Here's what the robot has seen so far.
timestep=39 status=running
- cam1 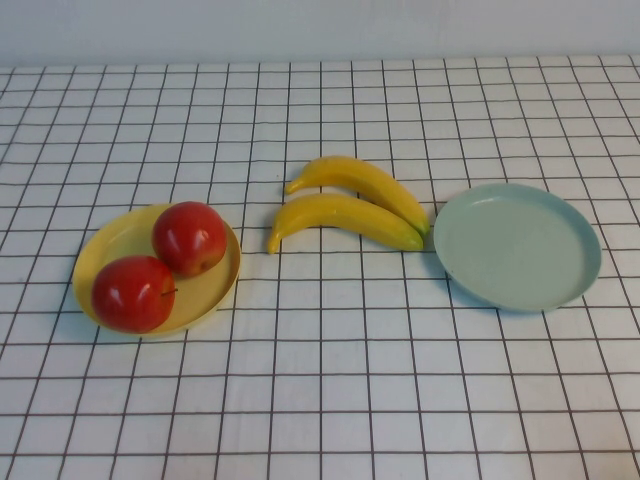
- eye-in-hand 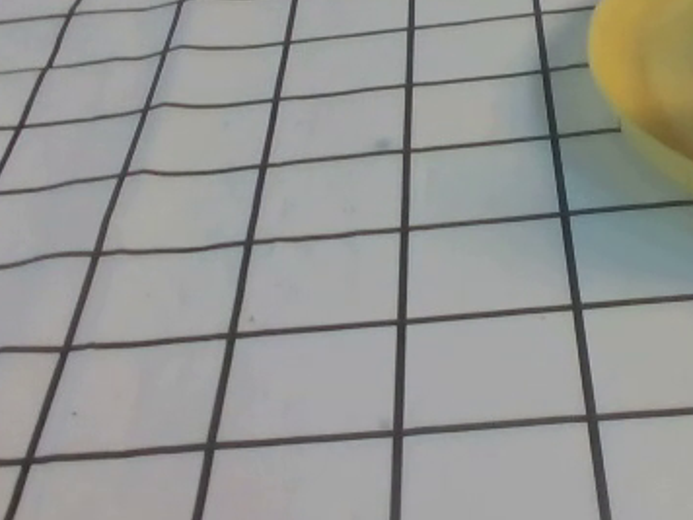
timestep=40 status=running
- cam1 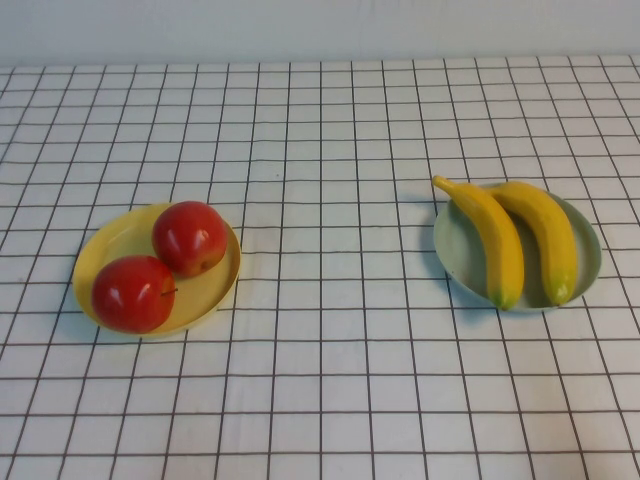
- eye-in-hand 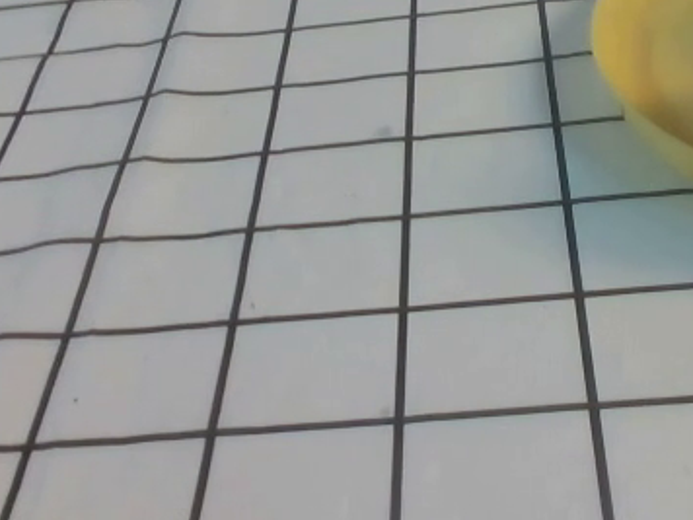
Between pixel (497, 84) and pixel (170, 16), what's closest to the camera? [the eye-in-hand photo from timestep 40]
pixel (497, 84)
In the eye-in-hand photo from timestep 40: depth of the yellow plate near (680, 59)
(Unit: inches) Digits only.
15.1
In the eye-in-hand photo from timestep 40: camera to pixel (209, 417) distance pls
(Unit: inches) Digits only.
12.0
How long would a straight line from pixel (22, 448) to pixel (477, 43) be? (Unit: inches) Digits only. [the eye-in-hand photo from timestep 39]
8.5
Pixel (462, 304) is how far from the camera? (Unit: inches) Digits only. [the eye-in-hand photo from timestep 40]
12.5
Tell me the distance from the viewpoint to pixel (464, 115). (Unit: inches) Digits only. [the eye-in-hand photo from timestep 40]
15.2
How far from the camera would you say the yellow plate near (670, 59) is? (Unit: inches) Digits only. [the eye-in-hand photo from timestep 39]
15.3
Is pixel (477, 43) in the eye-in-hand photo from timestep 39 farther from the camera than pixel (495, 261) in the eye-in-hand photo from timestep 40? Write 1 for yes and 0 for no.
1
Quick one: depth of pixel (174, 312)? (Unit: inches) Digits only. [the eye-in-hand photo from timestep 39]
13.5
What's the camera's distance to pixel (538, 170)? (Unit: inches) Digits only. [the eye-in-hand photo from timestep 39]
14.2
